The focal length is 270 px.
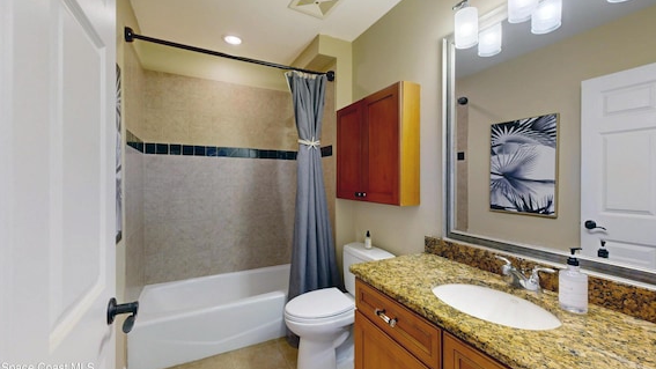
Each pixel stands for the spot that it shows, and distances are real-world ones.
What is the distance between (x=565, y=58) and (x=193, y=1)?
6.72ft

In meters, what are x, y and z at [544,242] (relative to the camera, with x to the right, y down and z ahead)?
(0.87, 0.23, 1.07)

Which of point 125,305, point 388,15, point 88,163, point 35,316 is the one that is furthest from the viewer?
point 388,15

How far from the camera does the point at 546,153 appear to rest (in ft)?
3.49

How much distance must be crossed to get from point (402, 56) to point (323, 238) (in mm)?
1424

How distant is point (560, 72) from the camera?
1024 mm

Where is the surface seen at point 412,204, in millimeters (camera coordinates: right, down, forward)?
(509, 116, 1610)

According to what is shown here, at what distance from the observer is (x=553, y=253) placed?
3.38 ft

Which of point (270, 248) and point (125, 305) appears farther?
point (270, 248)

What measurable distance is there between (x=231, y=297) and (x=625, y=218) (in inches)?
109

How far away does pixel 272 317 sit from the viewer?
6.90 feet

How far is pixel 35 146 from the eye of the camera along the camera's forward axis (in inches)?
16.1

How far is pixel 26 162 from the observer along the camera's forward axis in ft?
1.27

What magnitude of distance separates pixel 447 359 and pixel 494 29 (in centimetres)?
139

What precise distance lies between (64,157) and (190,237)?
7.24 feet

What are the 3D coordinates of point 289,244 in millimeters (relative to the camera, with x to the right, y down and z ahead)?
(-407, 644, 2925)

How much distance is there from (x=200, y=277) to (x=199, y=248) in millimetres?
268

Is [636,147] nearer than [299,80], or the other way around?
[636,147]

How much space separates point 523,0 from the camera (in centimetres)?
106

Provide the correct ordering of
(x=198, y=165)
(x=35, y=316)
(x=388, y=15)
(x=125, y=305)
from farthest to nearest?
(x=198, y=165), (x=388, y=15), (x=125, y=305), (x=35, y=316)

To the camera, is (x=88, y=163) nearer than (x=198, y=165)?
Yes

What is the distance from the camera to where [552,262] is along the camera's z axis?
104cm

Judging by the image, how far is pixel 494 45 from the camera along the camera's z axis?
1242 millimetres
